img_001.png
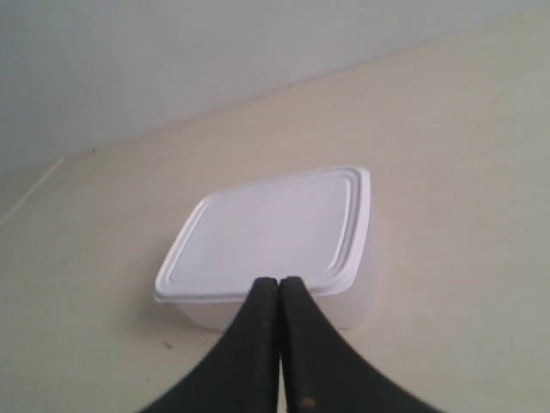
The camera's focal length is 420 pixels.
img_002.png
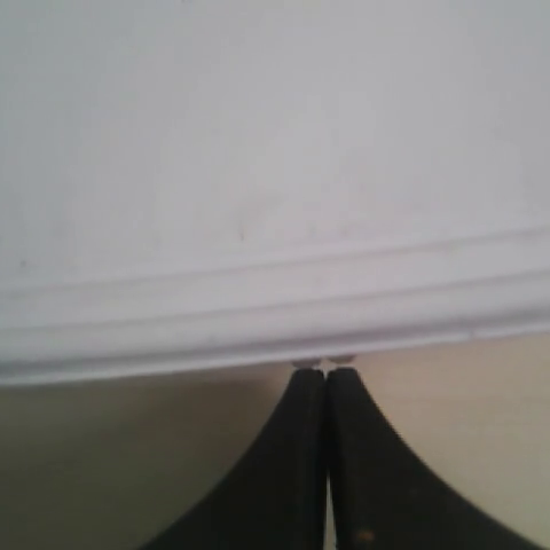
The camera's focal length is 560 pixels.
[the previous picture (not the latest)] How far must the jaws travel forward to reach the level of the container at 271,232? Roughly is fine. 0.21 meters
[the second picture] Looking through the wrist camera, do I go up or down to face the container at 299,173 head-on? Up
